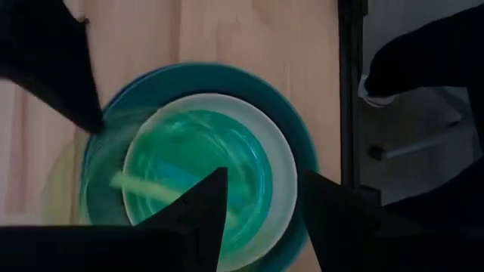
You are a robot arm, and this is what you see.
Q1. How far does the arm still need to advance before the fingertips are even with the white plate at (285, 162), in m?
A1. Approximately 0.135 m.

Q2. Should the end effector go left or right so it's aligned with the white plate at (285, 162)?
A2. Right.

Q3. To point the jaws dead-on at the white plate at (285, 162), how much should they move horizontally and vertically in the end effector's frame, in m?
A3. 0.033 m to the right / 0.055 m down.

